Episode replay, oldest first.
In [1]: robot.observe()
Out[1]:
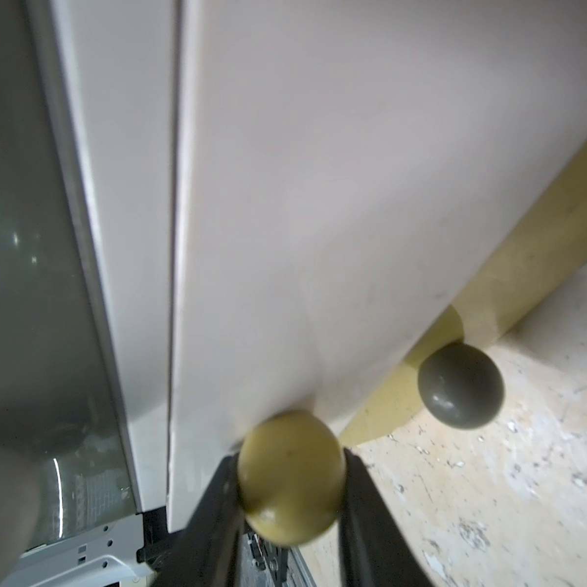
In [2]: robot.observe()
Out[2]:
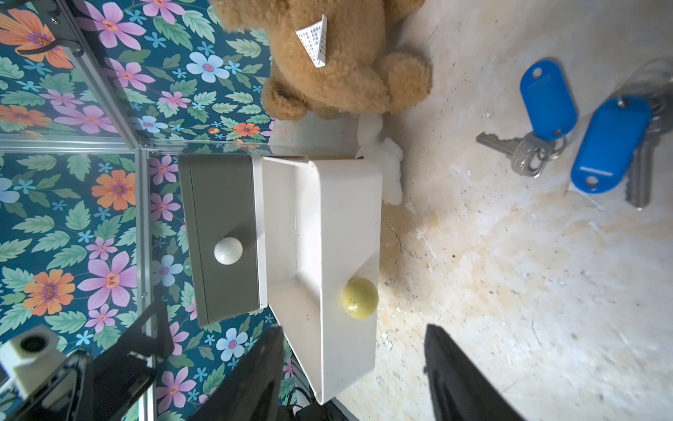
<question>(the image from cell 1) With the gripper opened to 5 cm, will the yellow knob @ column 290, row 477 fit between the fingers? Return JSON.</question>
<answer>{"value": true}</answer>
